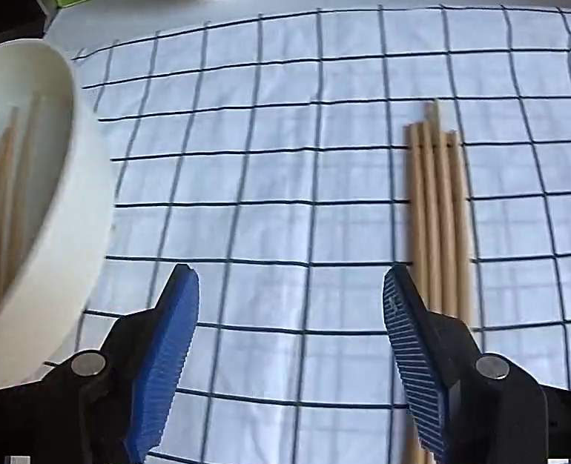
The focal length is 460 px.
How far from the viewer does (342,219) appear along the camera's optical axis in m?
0.264

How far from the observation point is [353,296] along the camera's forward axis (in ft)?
0.797

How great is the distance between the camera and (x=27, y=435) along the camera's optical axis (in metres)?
0.068

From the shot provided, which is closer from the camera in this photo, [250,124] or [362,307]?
[362,307]

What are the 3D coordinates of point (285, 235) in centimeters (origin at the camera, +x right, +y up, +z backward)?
(0.0, -0.2, -26.6)

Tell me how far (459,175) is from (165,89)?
230 mm

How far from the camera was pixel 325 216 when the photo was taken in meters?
0.266

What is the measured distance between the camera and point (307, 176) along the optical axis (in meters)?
0.281

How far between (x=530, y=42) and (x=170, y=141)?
0.271 m

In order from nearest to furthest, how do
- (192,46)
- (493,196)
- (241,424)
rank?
(241,424) → (493,196) → (192,46)

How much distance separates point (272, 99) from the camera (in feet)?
1.027

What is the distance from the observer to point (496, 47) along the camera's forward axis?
281 millimetres

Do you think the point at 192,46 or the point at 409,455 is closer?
the point at 409,455

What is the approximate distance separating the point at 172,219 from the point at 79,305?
0.267ft

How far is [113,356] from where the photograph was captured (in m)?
0.085

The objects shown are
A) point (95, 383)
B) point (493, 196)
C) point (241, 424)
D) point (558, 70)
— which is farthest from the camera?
point (558, 70)

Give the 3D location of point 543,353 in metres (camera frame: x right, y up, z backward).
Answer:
(0.133, -0.067, -0.205)

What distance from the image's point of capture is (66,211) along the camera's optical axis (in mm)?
216

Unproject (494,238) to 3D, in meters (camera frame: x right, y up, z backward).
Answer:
(0.117, -0.006, -0.239)

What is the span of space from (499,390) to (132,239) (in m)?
0.256

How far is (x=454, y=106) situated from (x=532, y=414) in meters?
0.255

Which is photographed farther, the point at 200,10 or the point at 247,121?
the point at 200,10

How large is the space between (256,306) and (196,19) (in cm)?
28.1
